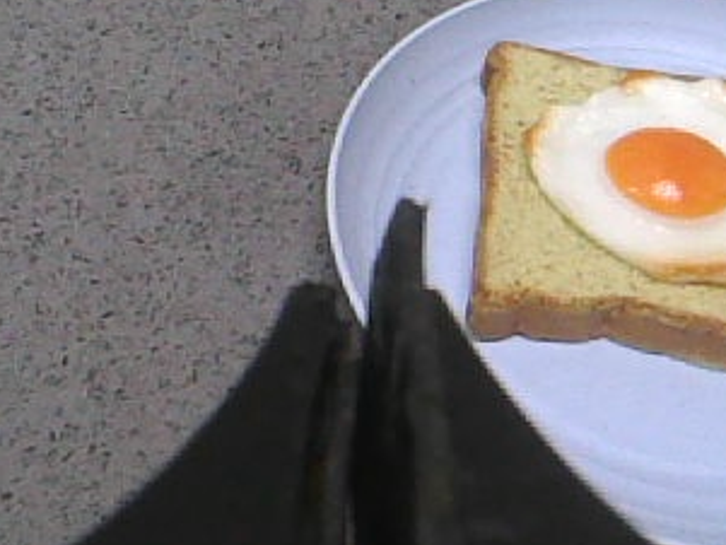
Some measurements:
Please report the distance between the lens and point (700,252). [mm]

355 mm

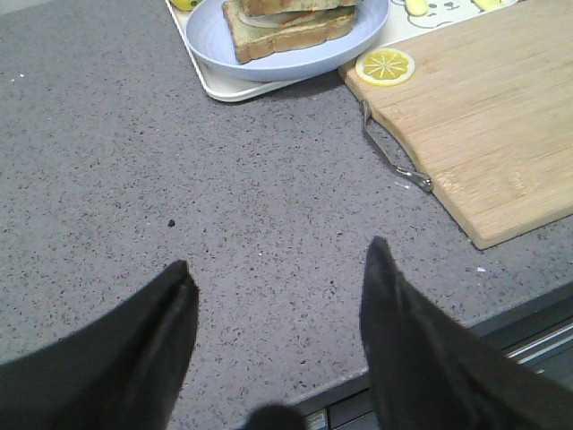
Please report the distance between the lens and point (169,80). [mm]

494 mm

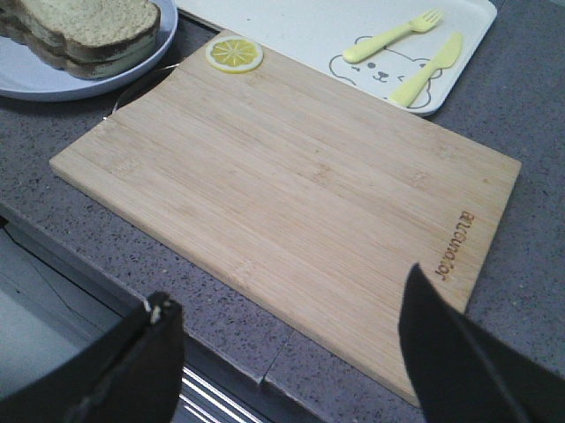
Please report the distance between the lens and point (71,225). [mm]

339 mm

